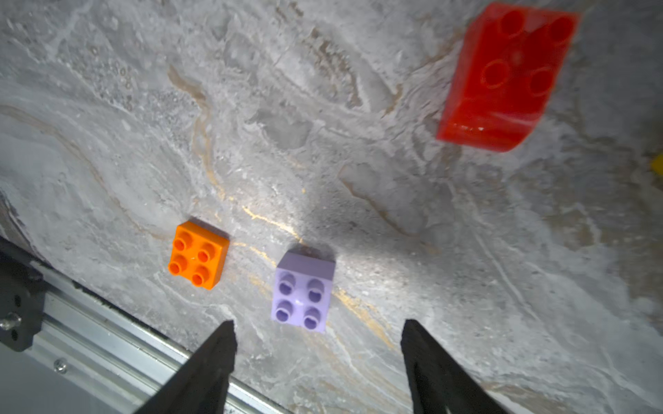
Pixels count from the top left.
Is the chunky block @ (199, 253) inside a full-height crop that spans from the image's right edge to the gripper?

no

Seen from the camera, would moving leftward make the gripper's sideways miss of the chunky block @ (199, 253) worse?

no

